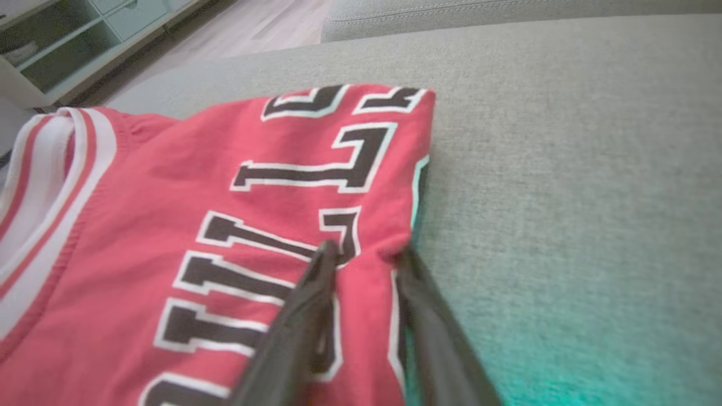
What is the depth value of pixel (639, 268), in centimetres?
Approximately 7.6 cm.

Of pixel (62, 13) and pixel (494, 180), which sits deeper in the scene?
Pixel (62, 13).

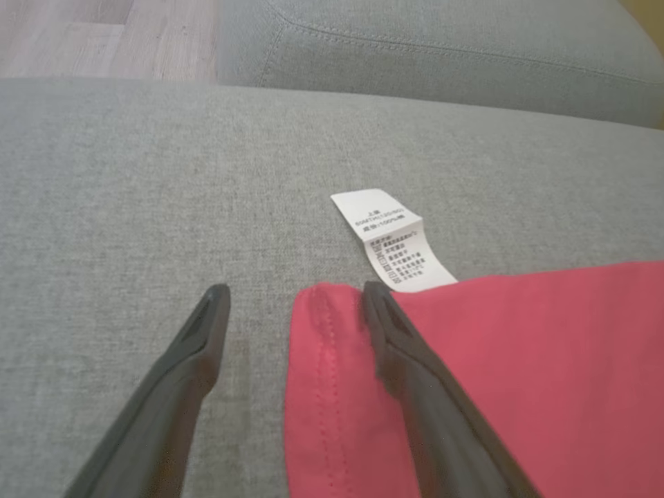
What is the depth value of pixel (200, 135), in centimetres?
Approximately 16.4 cm.

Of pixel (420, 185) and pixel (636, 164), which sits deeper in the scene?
Pixel (636, 164).

